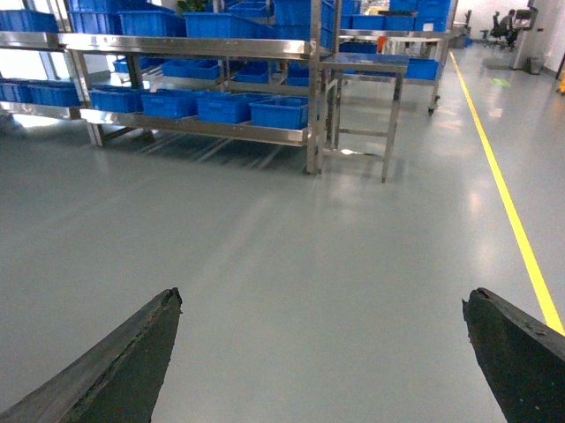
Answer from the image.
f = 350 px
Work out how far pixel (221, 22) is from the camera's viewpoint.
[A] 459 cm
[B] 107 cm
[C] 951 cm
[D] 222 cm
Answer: D
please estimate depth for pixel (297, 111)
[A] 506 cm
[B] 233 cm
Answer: B
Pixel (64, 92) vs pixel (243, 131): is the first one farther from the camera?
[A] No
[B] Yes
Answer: B
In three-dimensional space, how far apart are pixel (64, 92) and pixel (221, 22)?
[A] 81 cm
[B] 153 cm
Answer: B
